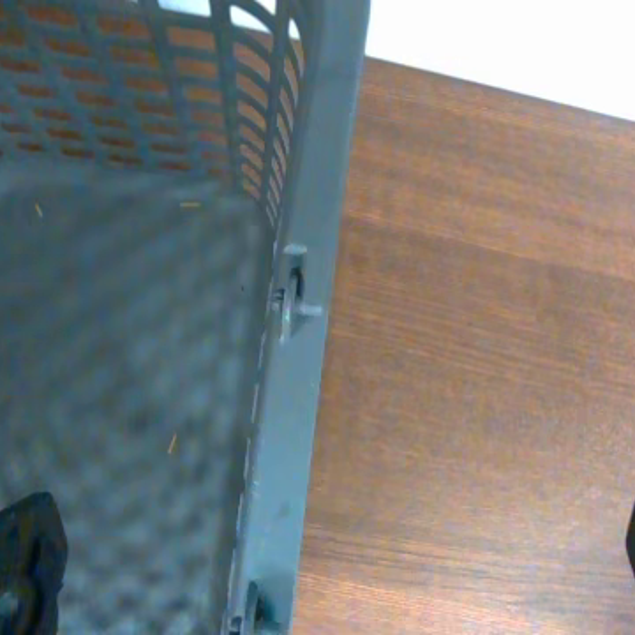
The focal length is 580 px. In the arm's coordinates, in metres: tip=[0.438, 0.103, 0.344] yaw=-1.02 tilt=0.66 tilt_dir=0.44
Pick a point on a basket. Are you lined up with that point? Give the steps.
Basket: at (64, 157)
Spot straight below the gripper: (309, 452)
Gap right in the picture ~ -0.191 m
Gap up in the picture ~ 0.218 m
Picture right, in the arm's axes = (cos(yaw), sin(yaw)) = (cos(-1.02), sin(-1.02)) = (0.523, -0.852)
Picture up, in the arm's axes = (-sin(yaw), cos(yaw)) = (0.852, 0.523)
Move = gap right * picture right + gap up * picture up = -0.191 * (0.523, -0.852) + 0.218 * (0.852, 0.523) = (0.086, 0.277) m
New position = tip + move = (0.438, 0.103) + (0.086, 0.277) = (0.524, 0.380) m
Distance to move = sqrt(0.086**2 + 0.277**2) = 0.290 m
Lined up (within 0.02 m)? 0.290 >= 0.02, so no
